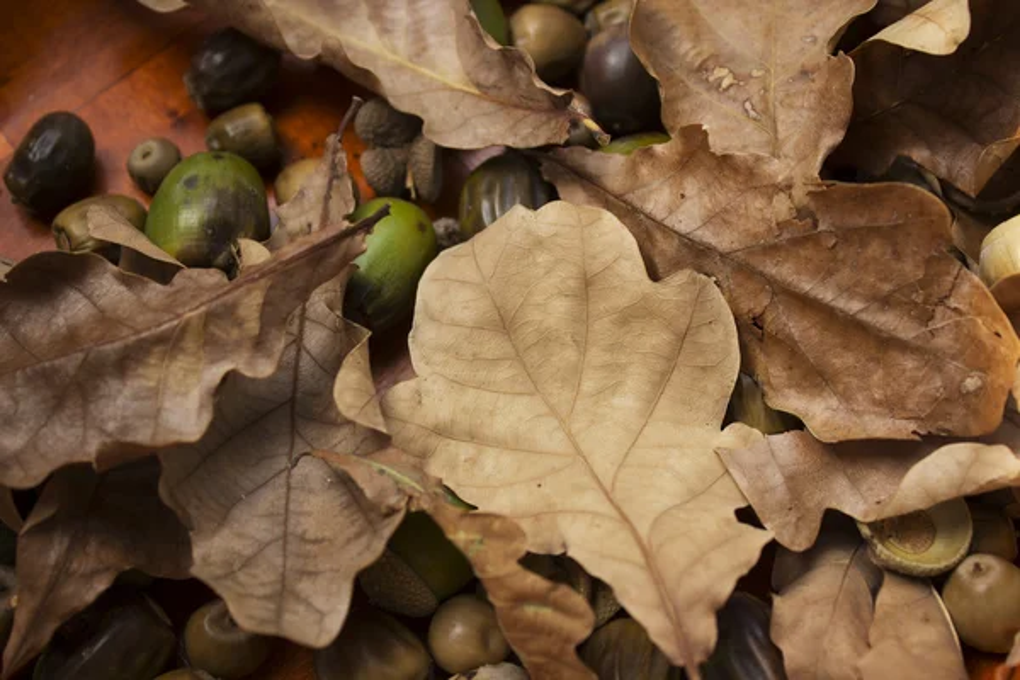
how long is the thing, the acorn at x=922, y=539
A rough figure will do.

18 mm

how long is the thing, the large tan oak leaf at x=583, y=410
A rough figure will do.

80 mm

How wide is the large tan oak leaf at x=583, y=410 where the fingers would close on it? A rough figure will do.

55 mm

